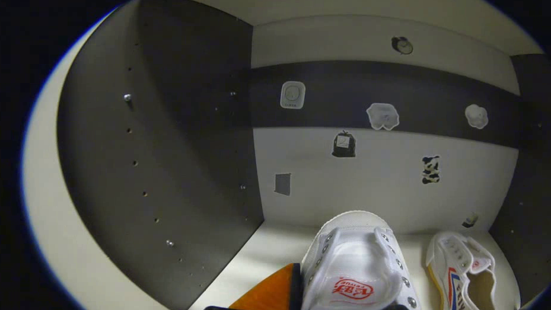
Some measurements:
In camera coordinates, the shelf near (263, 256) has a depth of 24.4 centimetres.
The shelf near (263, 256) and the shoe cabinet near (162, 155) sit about 21.1 centimetres from each other.
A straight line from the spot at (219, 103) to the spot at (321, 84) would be 13.3 centimetres long.
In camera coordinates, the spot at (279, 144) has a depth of 28.3 centimetres.
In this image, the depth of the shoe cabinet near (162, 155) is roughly 15.1 centimetres.
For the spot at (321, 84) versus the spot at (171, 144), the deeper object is the spot at (321, 84).
